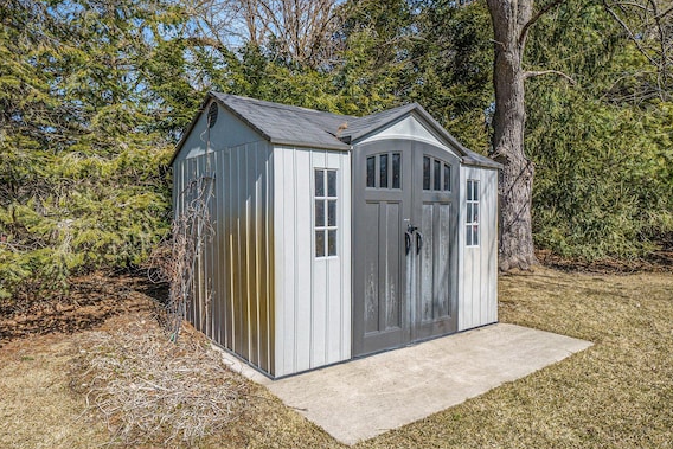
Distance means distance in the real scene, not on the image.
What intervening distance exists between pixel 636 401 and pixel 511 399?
93 centimetres

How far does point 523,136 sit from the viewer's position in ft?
30.2

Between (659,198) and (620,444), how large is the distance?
8318 millimetres

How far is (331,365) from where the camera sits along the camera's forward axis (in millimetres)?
3943

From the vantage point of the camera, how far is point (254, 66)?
8477mm

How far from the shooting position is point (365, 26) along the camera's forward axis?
475 inches

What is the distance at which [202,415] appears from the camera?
288 cm

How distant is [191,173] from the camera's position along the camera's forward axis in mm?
5033

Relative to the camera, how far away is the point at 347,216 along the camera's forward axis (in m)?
3.98

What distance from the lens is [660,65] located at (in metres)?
6.97

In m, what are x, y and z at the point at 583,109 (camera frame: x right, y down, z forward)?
(5.31, -2.47, 9.40)

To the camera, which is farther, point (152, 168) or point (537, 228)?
point (537, 228)

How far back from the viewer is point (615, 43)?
31.6 feet

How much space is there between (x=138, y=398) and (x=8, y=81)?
3.29 m

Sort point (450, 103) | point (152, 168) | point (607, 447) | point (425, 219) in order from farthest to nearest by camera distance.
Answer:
1. point (450, 103)
2. point (152, 168)
3. point (425, 219)
4. point (607, 447)

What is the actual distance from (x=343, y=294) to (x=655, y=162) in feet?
26.6

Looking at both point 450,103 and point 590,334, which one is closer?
point 590,334

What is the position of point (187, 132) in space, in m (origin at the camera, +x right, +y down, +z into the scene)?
(-1.74, -1.08, 5.03)

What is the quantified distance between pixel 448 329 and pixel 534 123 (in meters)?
6.85

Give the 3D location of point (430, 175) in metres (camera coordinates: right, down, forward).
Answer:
(1.01, -0.52, 4.66)

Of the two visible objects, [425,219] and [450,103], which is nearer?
[425,219]

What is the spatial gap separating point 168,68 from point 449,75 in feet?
24.0

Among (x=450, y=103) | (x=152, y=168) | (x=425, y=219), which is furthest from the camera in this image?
(x=450, y=103)
